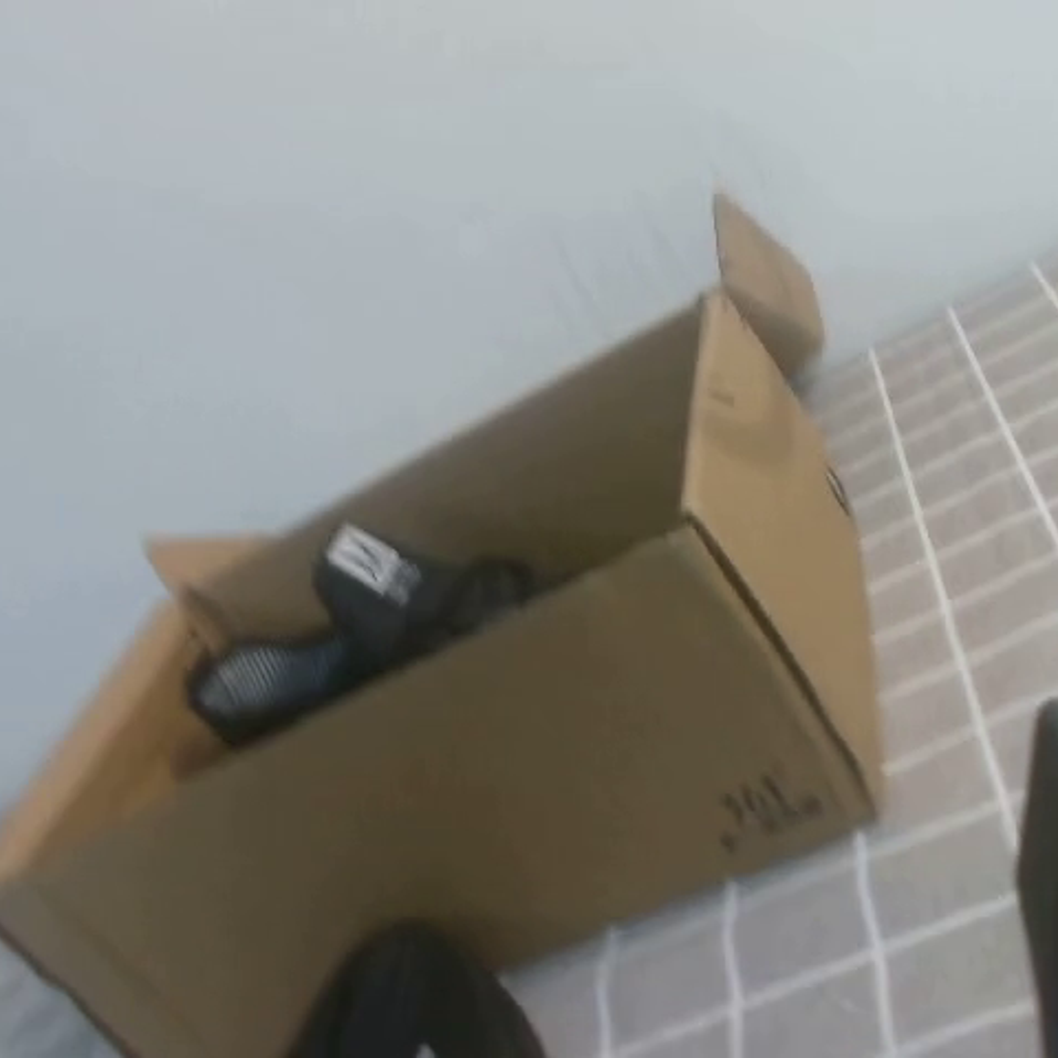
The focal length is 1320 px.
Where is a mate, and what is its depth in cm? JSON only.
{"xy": [344, 629], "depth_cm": 58.0}
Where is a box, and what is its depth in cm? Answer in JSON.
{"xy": [587, 752], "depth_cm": 42.8}
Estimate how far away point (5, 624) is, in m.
0.907
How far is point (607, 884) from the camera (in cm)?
45.9
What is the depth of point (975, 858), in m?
0.400
